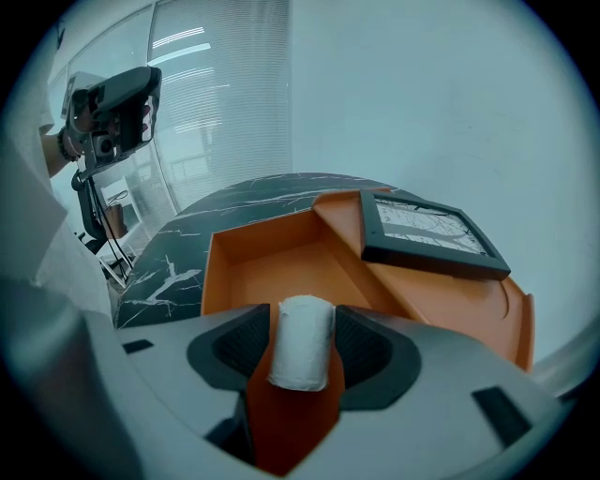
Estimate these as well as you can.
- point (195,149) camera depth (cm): 84.2
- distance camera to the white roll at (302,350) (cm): 7.5
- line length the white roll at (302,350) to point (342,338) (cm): 2.7
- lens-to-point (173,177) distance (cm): 90.1
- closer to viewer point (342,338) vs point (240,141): point (342,338)
